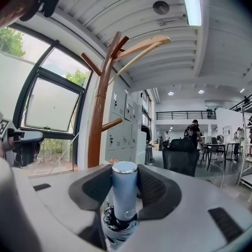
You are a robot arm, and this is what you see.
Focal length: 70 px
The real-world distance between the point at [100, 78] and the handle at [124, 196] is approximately 28.0 cm.
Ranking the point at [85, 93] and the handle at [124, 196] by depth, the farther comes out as the point at [85, 93].
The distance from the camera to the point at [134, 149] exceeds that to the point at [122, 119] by 36.3 cm.
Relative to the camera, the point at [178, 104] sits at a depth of 500.6 cm.
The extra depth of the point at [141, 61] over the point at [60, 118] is 38.4 cm.
